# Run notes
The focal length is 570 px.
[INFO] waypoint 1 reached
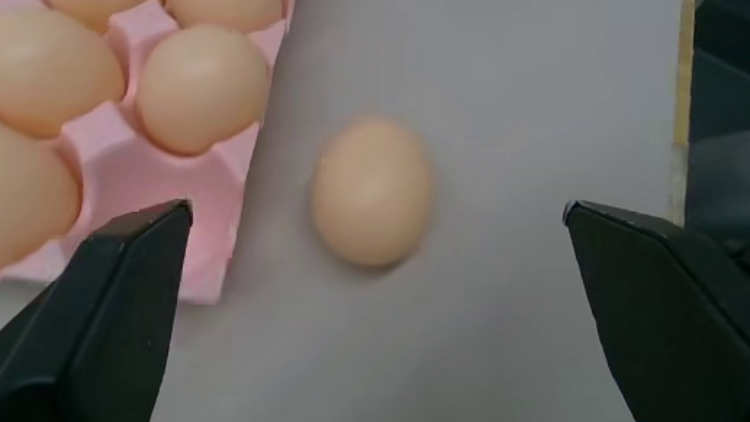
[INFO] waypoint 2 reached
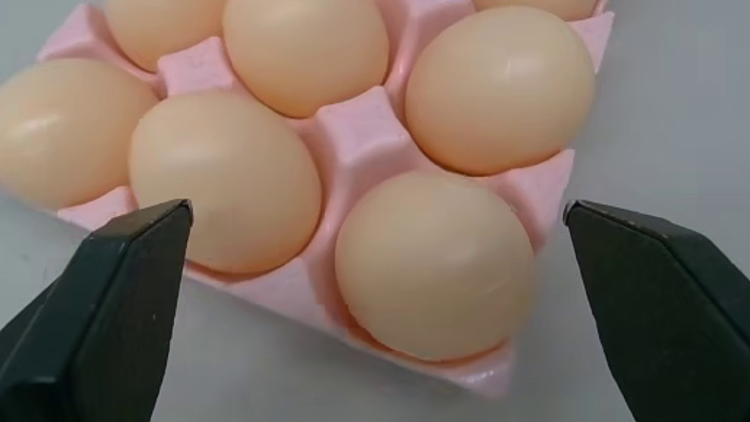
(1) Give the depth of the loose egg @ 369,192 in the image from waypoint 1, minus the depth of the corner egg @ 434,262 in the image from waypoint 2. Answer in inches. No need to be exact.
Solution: 2 inches
